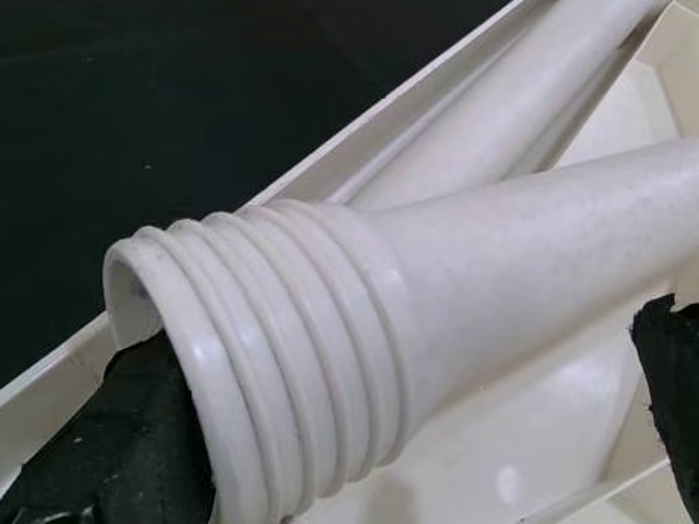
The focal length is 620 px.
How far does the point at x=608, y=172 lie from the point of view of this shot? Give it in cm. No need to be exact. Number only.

14

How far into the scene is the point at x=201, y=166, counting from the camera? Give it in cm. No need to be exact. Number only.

19

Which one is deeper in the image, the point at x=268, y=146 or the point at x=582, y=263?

point at x=268, y=146

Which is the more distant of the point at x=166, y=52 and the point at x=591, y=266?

point at x=166, y=52

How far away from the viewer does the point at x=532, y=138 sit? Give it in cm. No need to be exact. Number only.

19

